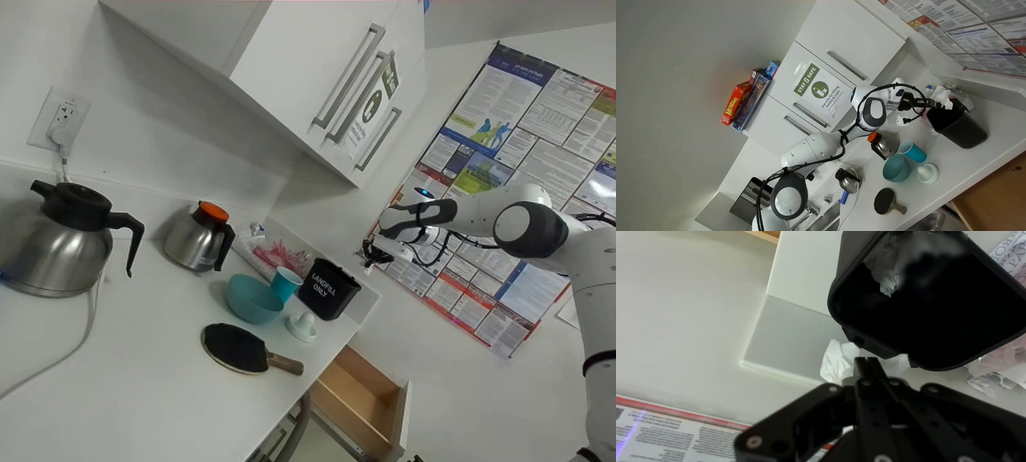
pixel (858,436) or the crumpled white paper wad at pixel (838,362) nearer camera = pixel (858,436)
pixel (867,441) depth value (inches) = 3.0
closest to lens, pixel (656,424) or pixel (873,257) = pixel (656,424)
